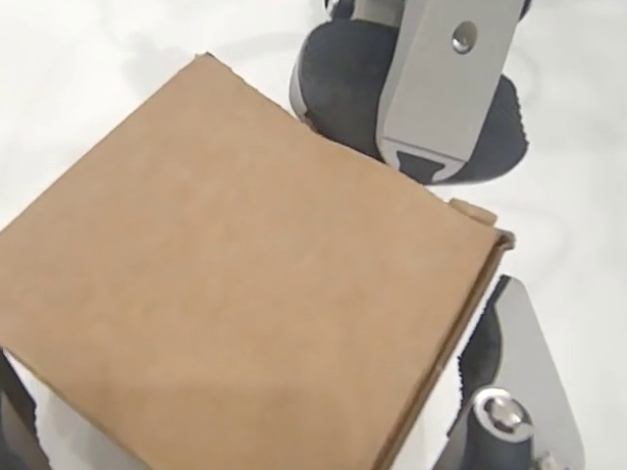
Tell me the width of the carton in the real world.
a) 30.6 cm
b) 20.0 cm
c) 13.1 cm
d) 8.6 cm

d

